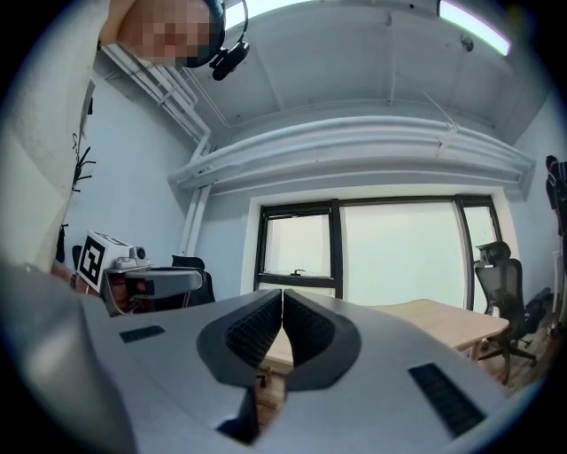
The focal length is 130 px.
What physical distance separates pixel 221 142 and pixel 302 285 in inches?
102.58

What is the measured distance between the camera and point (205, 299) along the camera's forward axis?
0.999 meters

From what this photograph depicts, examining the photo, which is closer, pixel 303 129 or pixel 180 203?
pixel 303 129

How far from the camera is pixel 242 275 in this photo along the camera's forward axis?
1.251 metres

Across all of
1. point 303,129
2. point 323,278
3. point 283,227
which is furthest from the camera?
point 283,227

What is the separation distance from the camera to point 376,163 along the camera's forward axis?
3.762 ft

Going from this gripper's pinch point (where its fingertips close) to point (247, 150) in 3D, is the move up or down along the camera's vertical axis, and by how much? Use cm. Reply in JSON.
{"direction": "up", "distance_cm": 68.6}

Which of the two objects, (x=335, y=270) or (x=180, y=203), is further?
(x=180, y=203)

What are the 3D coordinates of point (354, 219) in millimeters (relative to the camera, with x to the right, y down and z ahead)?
(791, -40, 1410)

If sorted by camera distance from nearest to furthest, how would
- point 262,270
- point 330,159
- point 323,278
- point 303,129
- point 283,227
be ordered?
1. point 303,129
2. point 330,159
3. point 323,278
4. point 262,270
5. point 283,227

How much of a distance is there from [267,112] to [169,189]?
1.915 m

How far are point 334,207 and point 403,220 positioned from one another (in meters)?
0.829

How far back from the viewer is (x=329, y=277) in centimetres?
128.7

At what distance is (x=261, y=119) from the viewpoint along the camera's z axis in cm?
181.1

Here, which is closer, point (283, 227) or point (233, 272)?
point (233, 272)

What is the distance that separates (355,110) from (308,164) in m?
1.180

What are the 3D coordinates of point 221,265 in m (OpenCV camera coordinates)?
(-0.709, 0.473, 1.360)

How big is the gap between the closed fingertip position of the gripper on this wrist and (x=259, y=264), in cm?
151.4

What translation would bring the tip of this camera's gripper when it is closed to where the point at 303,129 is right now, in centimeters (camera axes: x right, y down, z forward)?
(14.6, -75.2, 77.3)

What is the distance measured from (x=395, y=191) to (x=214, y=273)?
2174 millimetres

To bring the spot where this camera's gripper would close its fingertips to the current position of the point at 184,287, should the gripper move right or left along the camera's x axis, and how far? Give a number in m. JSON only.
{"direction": "left", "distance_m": 0.129}

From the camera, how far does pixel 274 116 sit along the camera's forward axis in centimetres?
176.0

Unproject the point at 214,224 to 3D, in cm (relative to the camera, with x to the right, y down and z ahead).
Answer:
(-89.2, 2.3, 158.3)

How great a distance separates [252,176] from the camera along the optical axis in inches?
60.01

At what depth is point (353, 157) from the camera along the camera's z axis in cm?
111.8

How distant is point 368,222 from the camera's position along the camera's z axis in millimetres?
1350

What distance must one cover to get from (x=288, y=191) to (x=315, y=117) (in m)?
1.191
